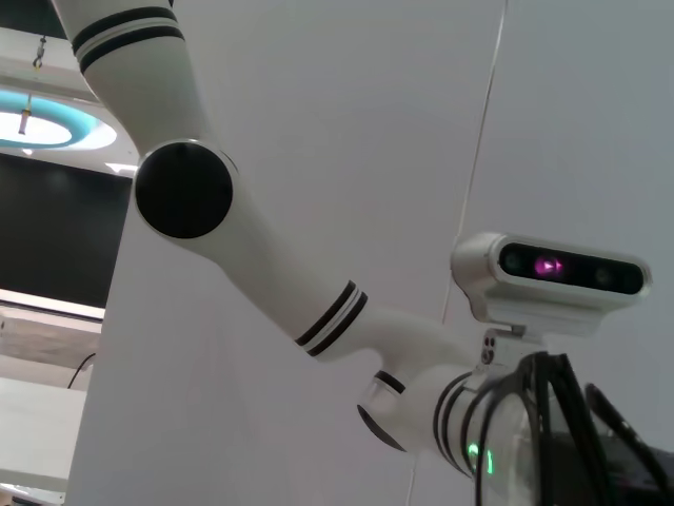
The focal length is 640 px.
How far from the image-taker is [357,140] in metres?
0.630

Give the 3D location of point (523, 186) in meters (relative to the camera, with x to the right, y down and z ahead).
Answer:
(0.180, -0.069, 0.641)

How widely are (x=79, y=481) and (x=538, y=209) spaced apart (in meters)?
0.512

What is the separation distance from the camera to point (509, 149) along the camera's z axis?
25.22 inches

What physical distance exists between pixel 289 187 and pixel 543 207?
0.839 feet

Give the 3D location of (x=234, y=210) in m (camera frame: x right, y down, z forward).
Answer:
(-0.061, -0.024, 0.352)

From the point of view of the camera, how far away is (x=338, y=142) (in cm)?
62.8

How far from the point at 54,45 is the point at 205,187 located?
173.8cm

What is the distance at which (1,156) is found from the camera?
2.540 metres

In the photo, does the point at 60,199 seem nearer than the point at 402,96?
No

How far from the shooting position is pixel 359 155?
2.065 ft

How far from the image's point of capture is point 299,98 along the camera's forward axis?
627 mm

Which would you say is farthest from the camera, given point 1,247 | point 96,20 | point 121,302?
point 1,247

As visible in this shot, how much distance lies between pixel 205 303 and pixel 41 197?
2.221 m

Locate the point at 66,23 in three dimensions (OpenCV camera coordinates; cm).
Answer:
(-15.2, -12.7, 35.3)

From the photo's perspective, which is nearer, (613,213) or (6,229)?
(613,213)

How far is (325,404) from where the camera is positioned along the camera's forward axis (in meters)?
0.625

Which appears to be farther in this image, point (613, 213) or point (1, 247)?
point (1, 247)

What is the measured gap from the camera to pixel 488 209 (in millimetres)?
637

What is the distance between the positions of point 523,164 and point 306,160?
0.217 meters

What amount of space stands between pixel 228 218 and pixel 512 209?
0.371m

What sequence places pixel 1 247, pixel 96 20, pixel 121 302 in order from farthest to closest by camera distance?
pixel 1 247 → pixel 121 302 → pixel 96 20

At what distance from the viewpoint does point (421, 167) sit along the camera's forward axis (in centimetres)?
63.3
